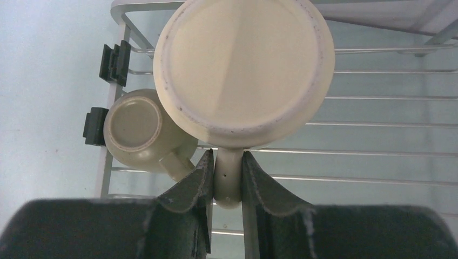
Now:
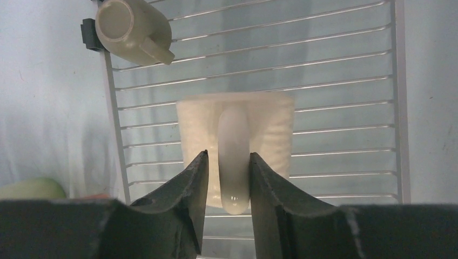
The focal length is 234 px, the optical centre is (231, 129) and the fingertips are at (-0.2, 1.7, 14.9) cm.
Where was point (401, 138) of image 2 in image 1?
out of view
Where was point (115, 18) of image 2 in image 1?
[135, 119]
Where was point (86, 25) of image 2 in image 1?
[93, 116]
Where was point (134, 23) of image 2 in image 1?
[160, 132]
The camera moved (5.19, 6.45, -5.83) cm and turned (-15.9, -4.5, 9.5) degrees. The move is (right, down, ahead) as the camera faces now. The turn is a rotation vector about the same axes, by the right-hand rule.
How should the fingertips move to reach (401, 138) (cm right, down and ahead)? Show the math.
In image 1: out of view, so can't triangulate
Depth by eye ≈ 21.4 cm
Right of the camera ≈ 15.8 cm
Down from the camera ≈ 0.8 cm
Offset = (right, down, depth) − fingertips = (15.8, 0.8, 21.4) − (-0.2, 1.7, 14.9) = (16.0, -0.9, 6.5) cm
Would the fingertips close on that exact spot? no
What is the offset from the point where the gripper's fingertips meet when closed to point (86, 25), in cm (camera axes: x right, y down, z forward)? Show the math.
In image 1: (93, 116)
Lens distortion: small
With the camera's turn undone = (93, 116) rotated by (15.9, 4.5, -9.5) degrees = (106, 73)
Shift in y = 73 − 25 = 48 px
Pixels from centre = 73 − 129 = -56 px
Depth = (focal length × move down − pixels from centre × move ahead) / shift = (234 × 6.45 − (-56) × (-5.83)) / 48 = (1509.3 − 326.48) / 48 = 1182.82 / 48 = 24.6 cm
Right of the camera ≈ -15.5 cm
Down from the camera ≈ -11.1 cm
Offset = (right, down, depth) − fingertips = (-15.5, -11.1, 24.6) − (-0.2, 1.7, 14.9) = (-15.3, -12.8, 9.7) cm
Would the fingertips close on that exact spot? no
